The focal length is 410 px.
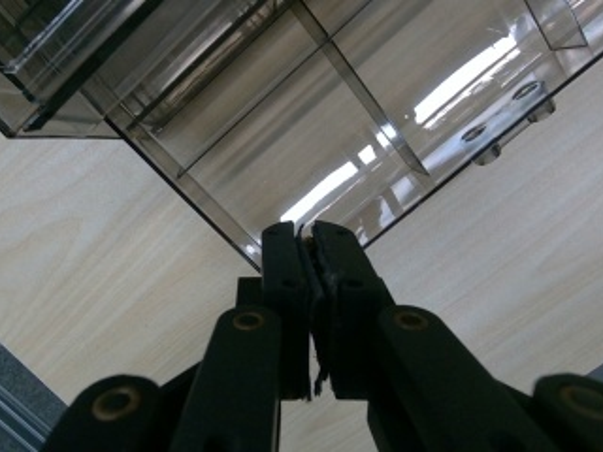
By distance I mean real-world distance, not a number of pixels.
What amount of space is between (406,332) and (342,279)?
0.016m

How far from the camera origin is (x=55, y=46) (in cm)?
8.6

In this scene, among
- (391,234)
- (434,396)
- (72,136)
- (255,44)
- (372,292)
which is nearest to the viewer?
(434,396)

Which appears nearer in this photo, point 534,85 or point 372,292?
point 372,292

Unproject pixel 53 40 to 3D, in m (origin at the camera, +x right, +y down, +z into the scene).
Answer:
(-0.055, -0.041, 0.086)

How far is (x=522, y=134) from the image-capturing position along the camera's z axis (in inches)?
7.94

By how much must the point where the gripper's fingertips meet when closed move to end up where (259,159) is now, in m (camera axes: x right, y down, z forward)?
(-0.022, -0.040, 0.081)

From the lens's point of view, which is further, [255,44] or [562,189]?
[562,189]

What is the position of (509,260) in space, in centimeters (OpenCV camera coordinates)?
(10.5, 1.8, 21.4)

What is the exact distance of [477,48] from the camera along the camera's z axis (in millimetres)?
192

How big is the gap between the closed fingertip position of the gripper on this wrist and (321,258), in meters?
0.020

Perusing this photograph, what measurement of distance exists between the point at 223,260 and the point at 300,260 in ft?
0.374

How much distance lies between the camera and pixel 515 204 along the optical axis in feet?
0.684

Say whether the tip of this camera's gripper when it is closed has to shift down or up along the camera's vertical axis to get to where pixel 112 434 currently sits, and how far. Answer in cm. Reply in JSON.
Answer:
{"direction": "down", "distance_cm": 1.8}

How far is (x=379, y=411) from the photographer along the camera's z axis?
7.2cm

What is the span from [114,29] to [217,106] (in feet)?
0.338

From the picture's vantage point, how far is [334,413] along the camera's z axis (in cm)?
22.6

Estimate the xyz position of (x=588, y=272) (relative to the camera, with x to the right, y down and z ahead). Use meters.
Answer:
(0.146, 0.024, 0.219)

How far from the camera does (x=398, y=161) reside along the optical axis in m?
0.200

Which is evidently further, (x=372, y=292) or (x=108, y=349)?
(x=108, y=349)

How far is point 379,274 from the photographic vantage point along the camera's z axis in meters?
0.211

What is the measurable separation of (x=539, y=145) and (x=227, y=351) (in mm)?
197

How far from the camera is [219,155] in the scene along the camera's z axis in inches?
7.61

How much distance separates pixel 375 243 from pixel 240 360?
15.4 cm

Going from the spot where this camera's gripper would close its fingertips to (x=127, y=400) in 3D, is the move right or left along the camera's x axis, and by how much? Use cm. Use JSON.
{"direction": "left", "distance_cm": 2.5}

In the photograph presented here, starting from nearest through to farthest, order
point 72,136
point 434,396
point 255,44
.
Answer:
point 434,396 < point 72,136 < point 255,44

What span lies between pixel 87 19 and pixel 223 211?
0.393 feet
